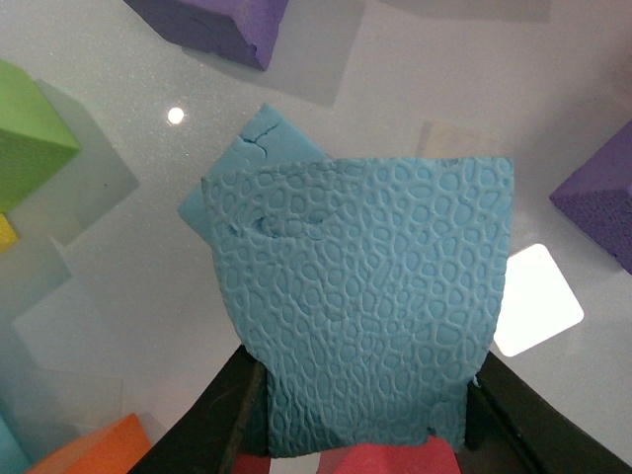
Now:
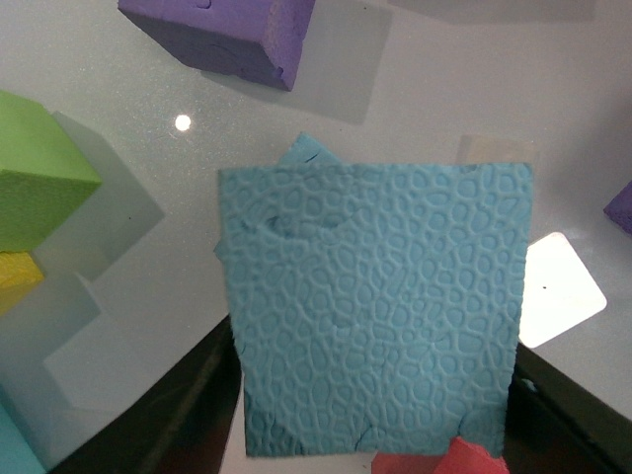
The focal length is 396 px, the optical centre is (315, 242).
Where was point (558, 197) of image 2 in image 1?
hidden
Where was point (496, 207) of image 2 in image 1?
moved
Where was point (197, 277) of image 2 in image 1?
[167, 246]
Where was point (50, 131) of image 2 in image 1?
[31, 96]
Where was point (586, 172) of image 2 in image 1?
[535, 161]
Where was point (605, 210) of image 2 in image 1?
[551, 197]
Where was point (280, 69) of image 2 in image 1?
[254, 47]
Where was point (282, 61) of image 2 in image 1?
[256, 39]
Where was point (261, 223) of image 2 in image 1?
moved
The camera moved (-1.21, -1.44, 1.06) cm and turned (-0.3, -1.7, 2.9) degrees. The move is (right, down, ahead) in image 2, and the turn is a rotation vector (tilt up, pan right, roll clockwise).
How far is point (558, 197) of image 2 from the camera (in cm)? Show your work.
Match in image 1: hidden, so can't triangulate
Depth by eye ~ 18.6 cm
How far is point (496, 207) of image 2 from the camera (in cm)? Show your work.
Match in image 1: it moved, so can't triangulate
Depth by eye ~ 7.1 cm
